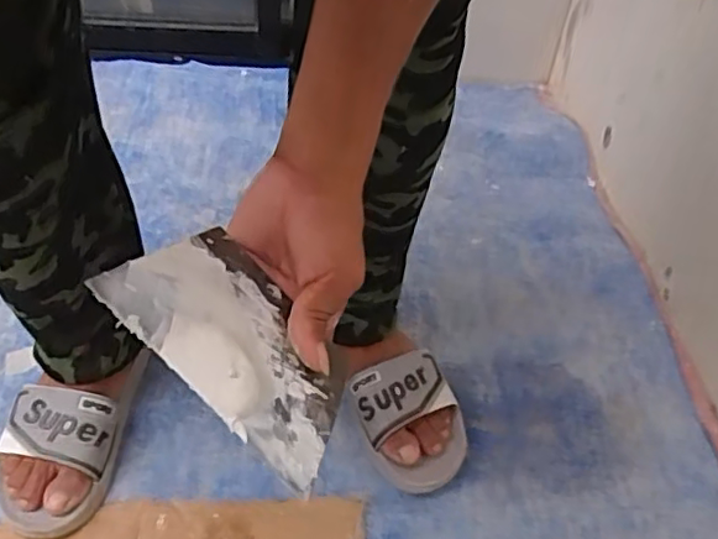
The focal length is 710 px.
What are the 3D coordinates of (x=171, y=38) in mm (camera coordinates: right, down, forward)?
(-389, -478, 1466)

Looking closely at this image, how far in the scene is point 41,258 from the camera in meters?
0.61

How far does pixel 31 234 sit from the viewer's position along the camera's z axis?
1.929 feet

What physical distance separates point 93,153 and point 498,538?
1.741 feet

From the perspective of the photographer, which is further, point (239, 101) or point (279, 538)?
point (239, 101)

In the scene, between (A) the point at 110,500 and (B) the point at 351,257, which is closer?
(B) the point at 351,257

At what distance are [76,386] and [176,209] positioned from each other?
1.350 ft

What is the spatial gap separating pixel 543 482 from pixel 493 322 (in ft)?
0.79

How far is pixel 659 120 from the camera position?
1.00 meters

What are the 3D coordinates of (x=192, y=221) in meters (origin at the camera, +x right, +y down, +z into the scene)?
(-0.248, -0.071, 1.053)

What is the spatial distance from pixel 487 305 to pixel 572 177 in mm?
390

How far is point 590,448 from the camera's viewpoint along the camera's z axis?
781 mm

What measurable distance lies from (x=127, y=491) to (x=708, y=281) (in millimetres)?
695

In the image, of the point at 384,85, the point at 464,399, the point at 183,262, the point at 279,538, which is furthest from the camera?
the point at 464,399

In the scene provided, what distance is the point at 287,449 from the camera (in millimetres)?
359

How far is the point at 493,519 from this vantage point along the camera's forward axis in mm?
703

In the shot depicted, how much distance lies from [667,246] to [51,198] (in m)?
0.76

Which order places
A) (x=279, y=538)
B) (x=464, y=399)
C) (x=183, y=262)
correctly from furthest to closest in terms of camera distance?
(x=464, y=399)
(x=279, y=538)
(x=183, y=262)

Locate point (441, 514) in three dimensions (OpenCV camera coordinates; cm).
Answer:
(8.2, 24.2, 70.0)

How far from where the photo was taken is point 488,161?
123.3 centimetres

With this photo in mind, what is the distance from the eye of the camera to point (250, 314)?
1.290 ft

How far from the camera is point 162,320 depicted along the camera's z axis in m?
0.35

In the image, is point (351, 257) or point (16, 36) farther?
point (16, 36)
